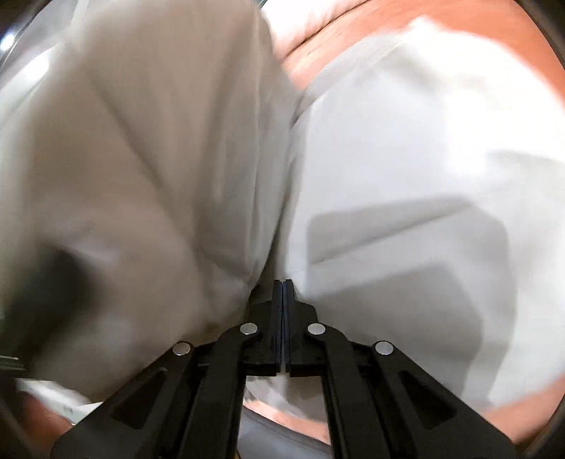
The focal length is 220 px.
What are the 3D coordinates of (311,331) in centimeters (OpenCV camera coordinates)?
(1.2, 3.9, 7.6)

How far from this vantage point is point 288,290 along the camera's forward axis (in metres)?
0.11

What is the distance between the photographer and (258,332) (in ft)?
0.25

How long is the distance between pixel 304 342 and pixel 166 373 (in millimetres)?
52

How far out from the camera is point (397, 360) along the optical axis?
0.06 metres

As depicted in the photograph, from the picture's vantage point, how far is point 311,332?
76mm

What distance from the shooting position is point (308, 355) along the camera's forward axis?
2.67 inches

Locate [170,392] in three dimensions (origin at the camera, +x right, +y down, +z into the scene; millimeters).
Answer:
(-32, 47, 44)

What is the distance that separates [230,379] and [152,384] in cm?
2.8

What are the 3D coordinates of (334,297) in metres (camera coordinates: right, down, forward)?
(0.032, 0.039, 0.122)

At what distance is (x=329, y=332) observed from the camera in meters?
0.07

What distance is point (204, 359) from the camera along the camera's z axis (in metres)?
0.07

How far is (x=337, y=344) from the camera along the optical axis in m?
0.07

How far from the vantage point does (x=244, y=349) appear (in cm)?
6.9
